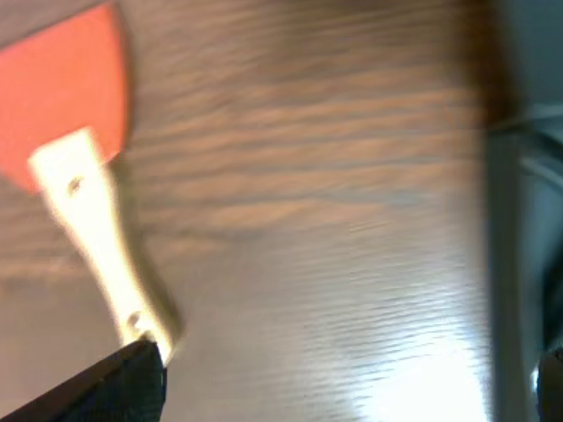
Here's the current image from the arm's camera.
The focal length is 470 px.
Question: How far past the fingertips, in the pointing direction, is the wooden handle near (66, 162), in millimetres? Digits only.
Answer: 153

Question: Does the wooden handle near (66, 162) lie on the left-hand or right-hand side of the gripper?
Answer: left

